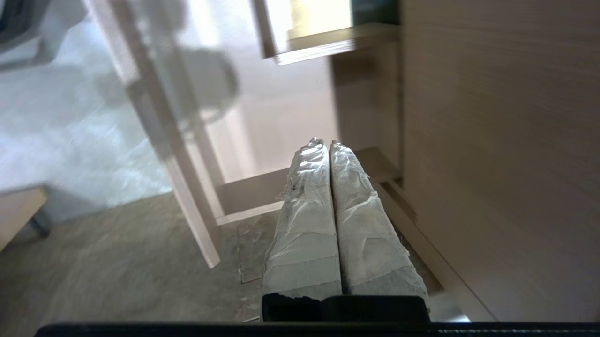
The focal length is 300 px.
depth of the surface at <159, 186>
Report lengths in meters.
around 0.935 meters
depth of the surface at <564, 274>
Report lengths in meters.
around 0.298 meters
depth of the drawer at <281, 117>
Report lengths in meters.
around 0.636 meters
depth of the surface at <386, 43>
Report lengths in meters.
around 0.501 meters
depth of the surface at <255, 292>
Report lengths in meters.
around 0.580 meters
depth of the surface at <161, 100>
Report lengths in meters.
around 0.461 meters
